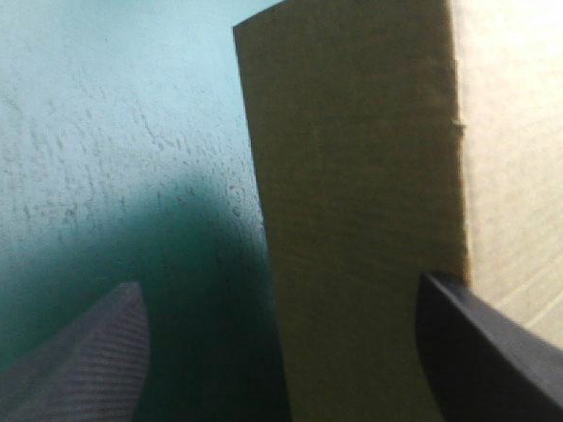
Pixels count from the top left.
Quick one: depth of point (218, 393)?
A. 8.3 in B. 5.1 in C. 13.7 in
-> C
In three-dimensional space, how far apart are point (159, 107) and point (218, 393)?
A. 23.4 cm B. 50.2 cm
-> A
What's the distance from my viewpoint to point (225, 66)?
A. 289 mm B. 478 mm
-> B
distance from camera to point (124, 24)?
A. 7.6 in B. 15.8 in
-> B
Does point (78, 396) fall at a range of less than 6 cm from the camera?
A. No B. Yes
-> A
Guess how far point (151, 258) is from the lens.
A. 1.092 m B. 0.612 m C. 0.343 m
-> C
